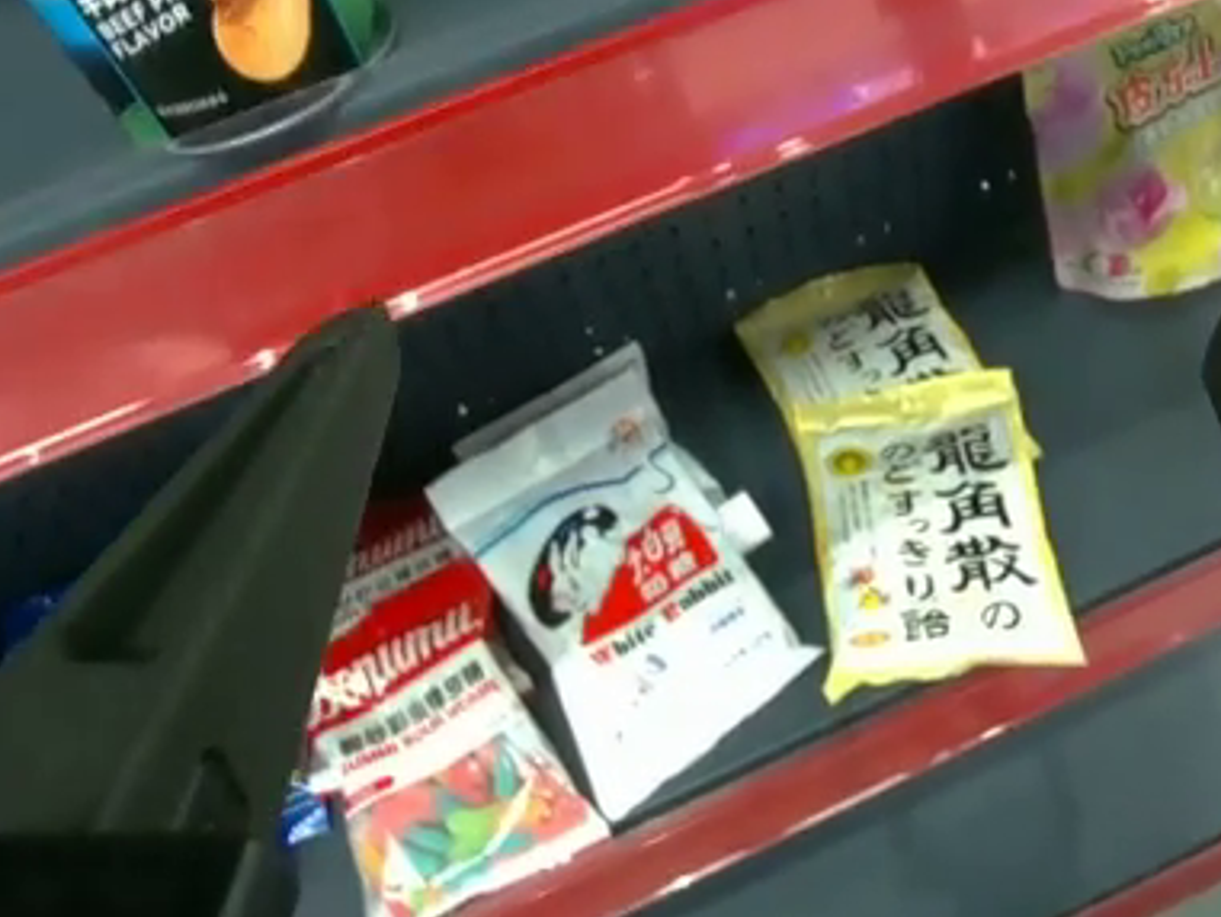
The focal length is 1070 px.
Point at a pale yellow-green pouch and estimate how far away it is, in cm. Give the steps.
Location: (946, 607)
Opposite edges: (819, 548), (1041, 515)
Apparent size = √((1041 - 819)² + (548 - 515)²) = 224 px
Physical size ≈ 12.2 cm
Distance from the camera = focal length × physical size / apparent size = 1070 × 12.2 / 224 = 58.3 cm
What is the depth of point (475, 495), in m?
0.618
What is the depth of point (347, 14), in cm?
23.1
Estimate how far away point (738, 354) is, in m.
0.719
